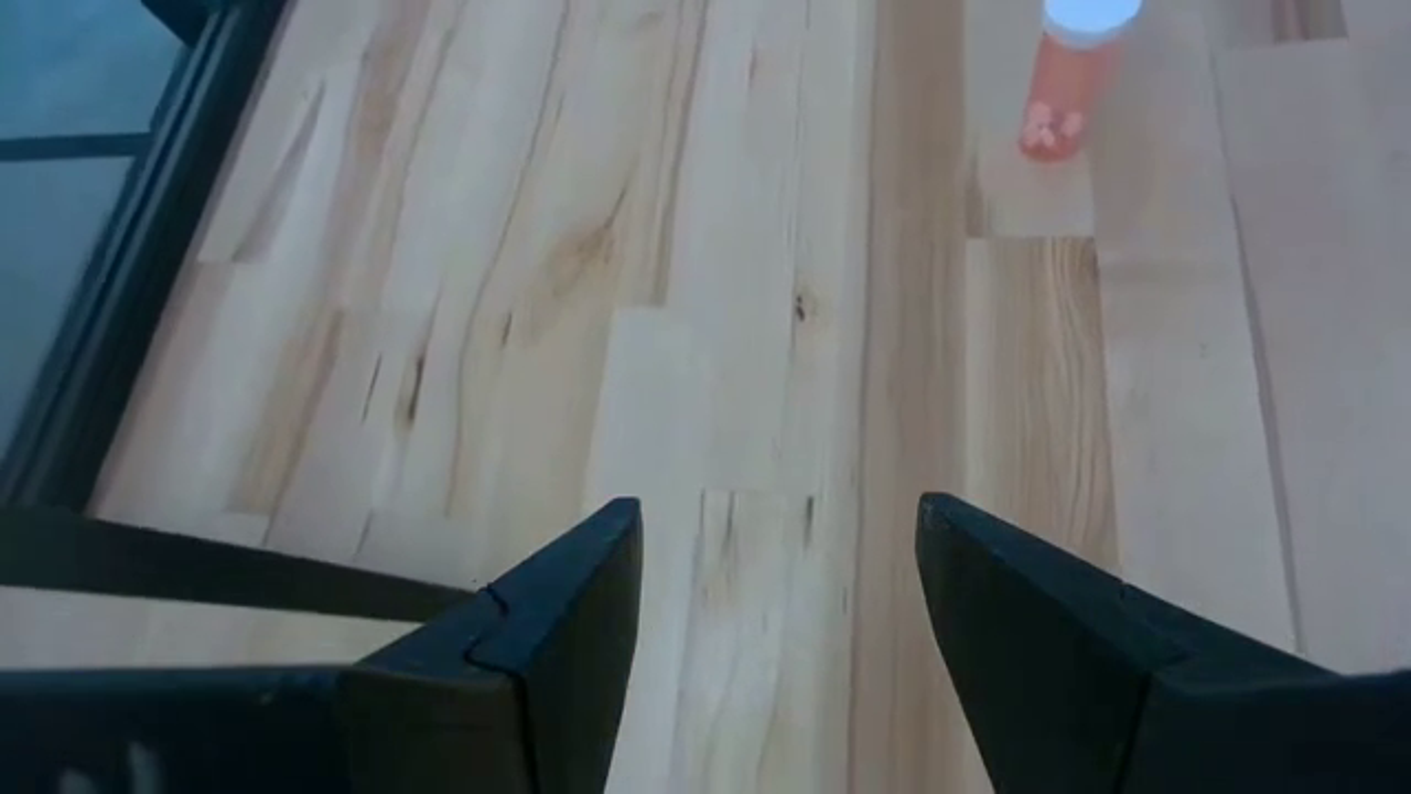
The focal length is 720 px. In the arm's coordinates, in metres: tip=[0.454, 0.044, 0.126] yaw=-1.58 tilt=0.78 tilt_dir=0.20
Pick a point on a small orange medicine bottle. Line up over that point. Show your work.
Small orange medicine bottle: pixel (1090, 31)
Where the gripper would land: (831, 623)
Error right in the picture ≈ 0.092 m
Error up in the picture ≈ 0.157 m
Picture right, in the arm's axes = (cos(yaw), sin(yaw)) = (cos(-1.58), sin(-1.58)) = (-0.009, -1.000)
Picture up, in the arm's axes = (-sin(yaw), cos(yaw)) = (1.000, -0.009)
Move = error right * picture right + error up * picture up = 0.092 * (-0.009, -1.000) + 0.157 * (1.000, -0.009) = (0.156, -0.093) m
Target = tip + move = (0.454, 0.044) + (0.156, -0.093) = (0.610, -0.049) m
Length of the move = sqrt(0.156^2 + (-0.093)^2) = 0.182 m
Lined up before the move (within 0.02 m)? 0.182 >= 0.02, so no
